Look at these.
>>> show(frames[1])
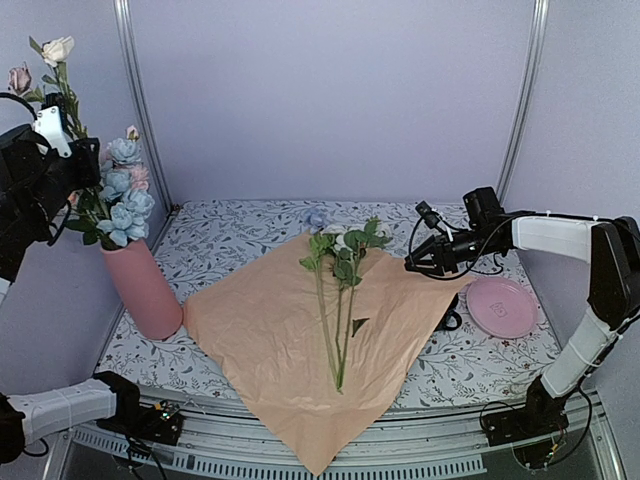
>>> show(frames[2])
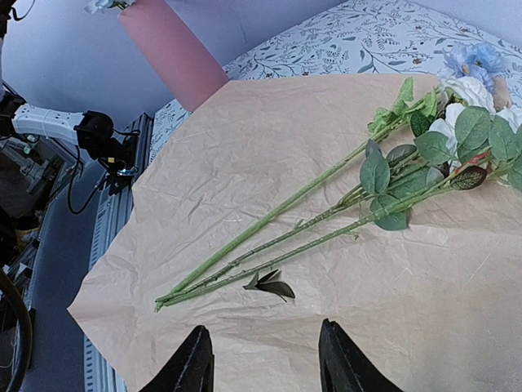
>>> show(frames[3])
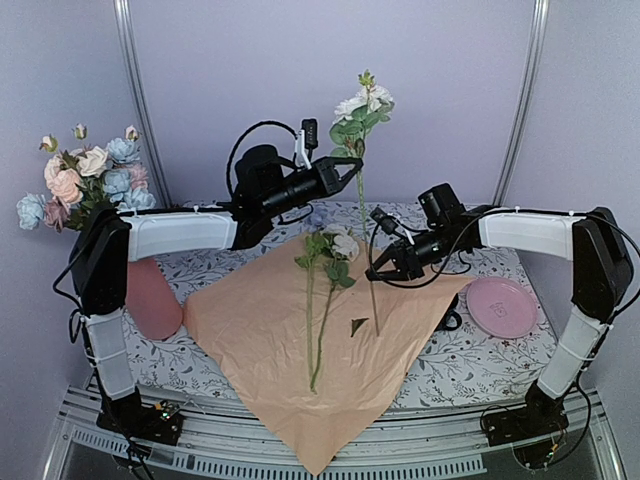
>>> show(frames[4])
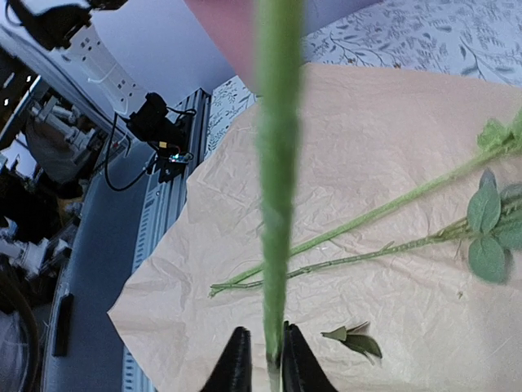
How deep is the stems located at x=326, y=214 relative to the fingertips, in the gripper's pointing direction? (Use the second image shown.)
Along the tool axis, the stems located at x=326, y=214 sits beyond the tool tip by 0.182 m.
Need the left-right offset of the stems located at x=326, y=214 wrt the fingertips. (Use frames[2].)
The lateral offset of the stems located at x=326, y=214 from the gripper fingertips is 0.065 m to the right.
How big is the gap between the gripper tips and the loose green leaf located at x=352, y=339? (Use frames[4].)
The gap between the jaw tips and the loose green leaf located at x=352, y=339 is about 0.156 m.
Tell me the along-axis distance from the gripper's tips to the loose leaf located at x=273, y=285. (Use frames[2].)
The gripper's remaining advance to be level with the loose leaf located at x=273, y=285 is 0.141 m.
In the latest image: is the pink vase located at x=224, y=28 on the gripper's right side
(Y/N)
N
